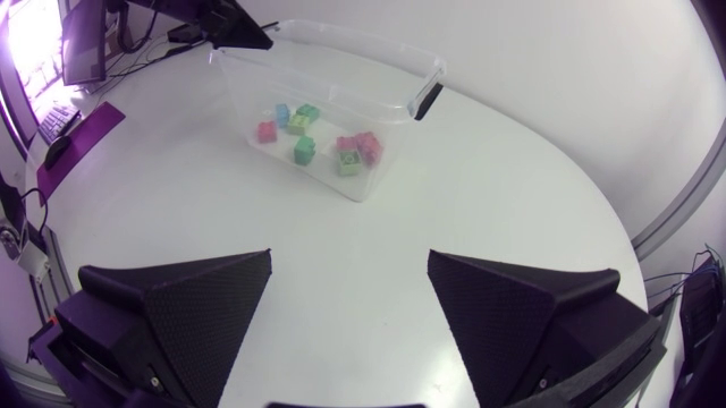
Comparing pixel (312, 168) with pixel (306, 372), the nearer to the camera is pixel (306, 372).
From where the picture was taken, the container seen at (339, 41) is about 0.362 metres away.
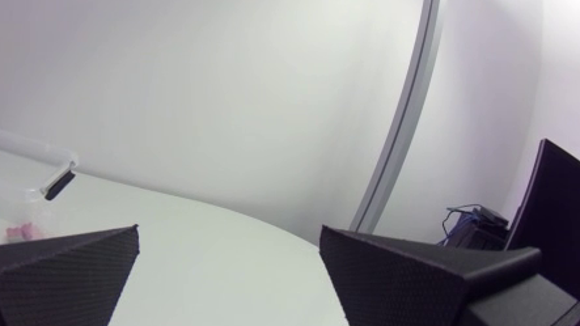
Comparing pixel (337, 32) with pixel (231, 275), the nearer to the camera is pixel (231, 275).
From where the picture was taken, pixel (481, 161) is about 1.232 metres away.
